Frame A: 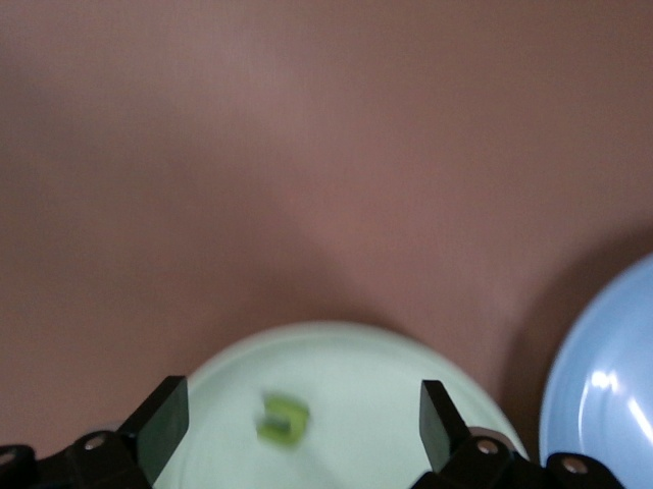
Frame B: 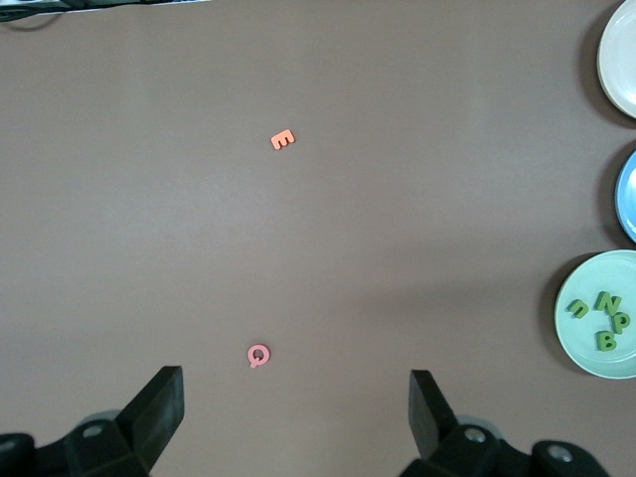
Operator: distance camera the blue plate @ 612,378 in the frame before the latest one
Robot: 19.4 centimetres
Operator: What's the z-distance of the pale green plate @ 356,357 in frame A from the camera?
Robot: 20.3 centimetres
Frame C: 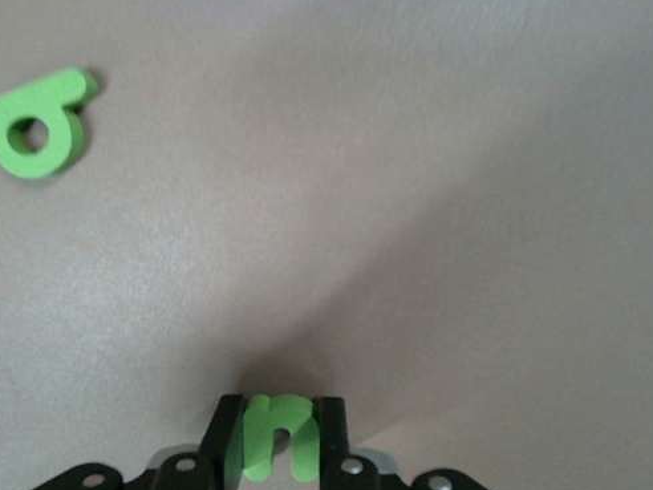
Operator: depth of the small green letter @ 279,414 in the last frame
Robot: 15.1 centimetres
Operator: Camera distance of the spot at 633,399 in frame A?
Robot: 19.3 centimetres
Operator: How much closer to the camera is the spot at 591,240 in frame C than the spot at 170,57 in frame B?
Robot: 42.6 centimetres
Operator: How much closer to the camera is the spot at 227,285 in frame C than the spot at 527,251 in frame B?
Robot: 44.4 centimetres
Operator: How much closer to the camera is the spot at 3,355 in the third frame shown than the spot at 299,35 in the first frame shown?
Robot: 6.2 centimetres
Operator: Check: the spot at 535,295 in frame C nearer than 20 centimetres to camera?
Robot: yes
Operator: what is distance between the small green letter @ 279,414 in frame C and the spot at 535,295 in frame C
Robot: 8.5 centimetres
